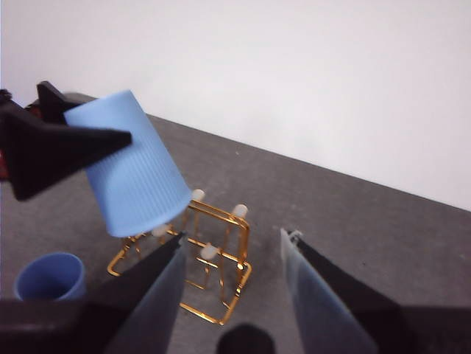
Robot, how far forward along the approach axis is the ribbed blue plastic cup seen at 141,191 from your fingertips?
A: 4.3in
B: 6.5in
A
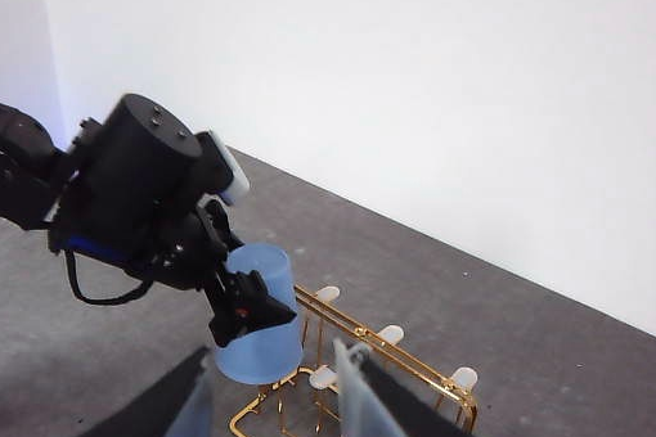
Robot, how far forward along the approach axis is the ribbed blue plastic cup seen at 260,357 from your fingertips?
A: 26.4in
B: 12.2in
B
